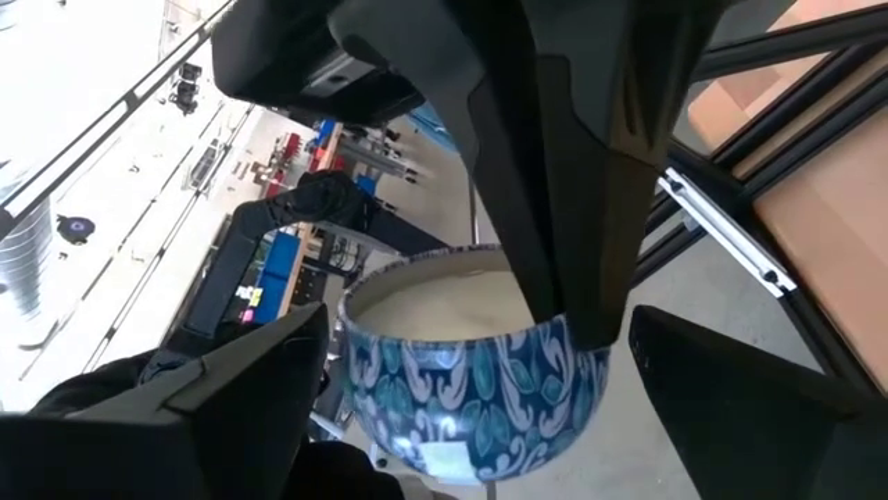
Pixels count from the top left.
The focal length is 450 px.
- What's the camera depth reading for the blue-and-white patterned bowl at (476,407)?
(a) 2 centimetres
(b) 1 centimetre
(c) 8 centimetres
(d) 4 centimetres
- c
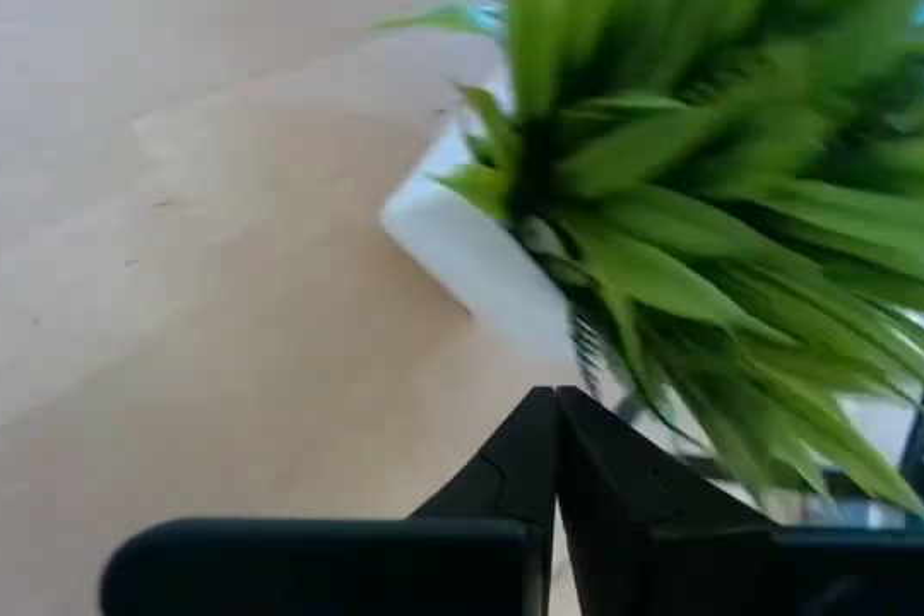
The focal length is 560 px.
- What's the camera depth reading for the green plant?
(a) 9 centimetres
(b) 18 centimetres
(c) 5 centimetres
(d) 3 centimetres
- a
